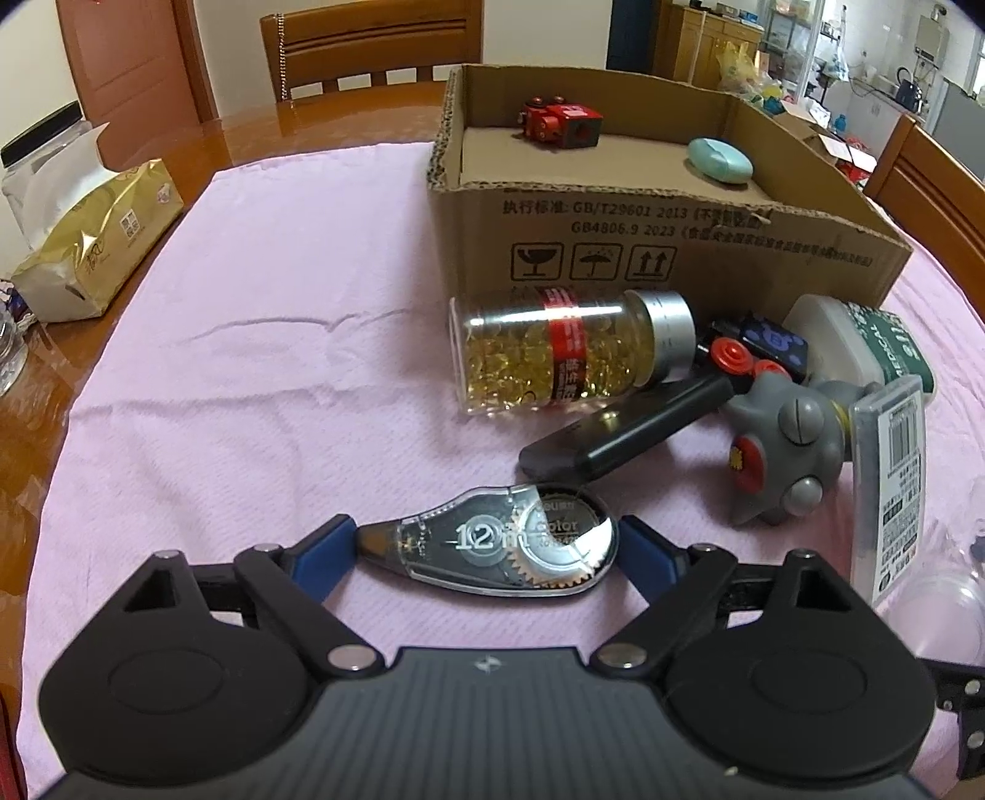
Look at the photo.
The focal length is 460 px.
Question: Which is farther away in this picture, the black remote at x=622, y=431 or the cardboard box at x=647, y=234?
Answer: The cardboard box, it's more distant.

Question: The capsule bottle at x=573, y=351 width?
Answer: roughly 0.041 metres

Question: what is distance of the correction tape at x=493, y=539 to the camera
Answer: The camera is 0.138 metres from the correction tape at x=493, y=539.

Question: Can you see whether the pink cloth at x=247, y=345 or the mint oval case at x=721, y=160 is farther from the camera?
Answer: That would be the mint oval case.

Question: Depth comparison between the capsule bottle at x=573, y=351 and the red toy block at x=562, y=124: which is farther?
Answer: The more distant is the red toy block.

